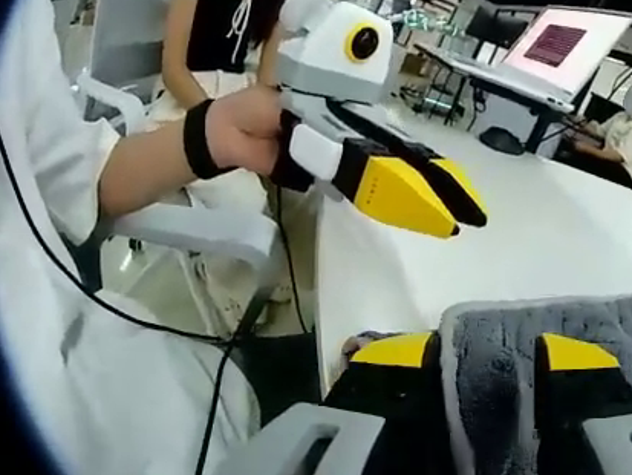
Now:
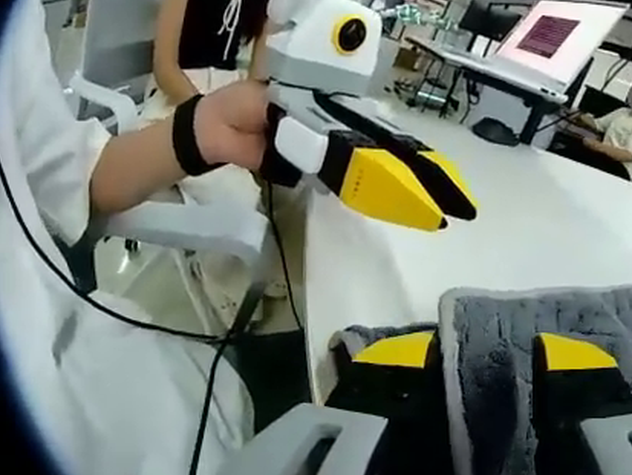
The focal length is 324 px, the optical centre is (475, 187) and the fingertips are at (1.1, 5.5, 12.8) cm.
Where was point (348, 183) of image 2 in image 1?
[362, 190]
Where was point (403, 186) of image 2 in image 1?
[416, 193]
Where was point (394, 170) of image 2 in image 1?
[407, 178]
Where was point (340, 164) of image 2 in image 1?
[355, 172]
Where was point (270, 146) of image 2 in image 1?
[283, 152]
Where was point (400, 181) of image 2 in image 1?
[413, 189]
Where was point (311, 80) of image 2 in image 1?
[324, 87]
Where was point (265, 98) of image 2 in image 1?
[278, 105]
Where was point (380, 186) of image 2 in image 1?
[394, 193]
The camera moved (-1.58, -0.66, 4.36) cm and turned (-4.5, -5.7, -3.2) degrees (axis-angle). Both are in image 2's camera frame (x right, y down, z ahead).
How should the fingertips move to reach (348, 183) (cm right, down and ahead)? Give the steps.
Same point in image 1: (362, 190)
Lens distortion: too large to triangulate
Estimated depth ≈ 13.9 cm
Right of the camera ≈ -5.8 cm
Down from the camera ≈ -0.2 cm
Offset = (right, down, depth) - fingertips = (-5.8, -0.2, 13.9) - (1.1, 5.5, 12.8) = (-6.9, -5.7, 1.1) cm
Would the fingertips close on that exact spot? no
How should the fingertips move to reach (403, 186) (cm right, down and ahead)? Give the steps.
Same point in image 1: (416, 193)
Lens distortion: too large to triangulate
Estimated depth ≈ 13.3 cm
Right of the camera = (x - centre x) × depth / focal length = (403 - 475) × 13.3 / 324 = -3.0 cm
Down from the camera = (y - centre y) × depth / focal length = (186 - 187) × 13.3 / 324 = 0.0 cm
Offset = (right, down, depth) - fingertips = (-3.0, 0.0, 13.3) - (1.1, 5.5, 12.8) = (-4.1, -5.5, 0.5) cm
Would the fingertips close on that exact spot? no
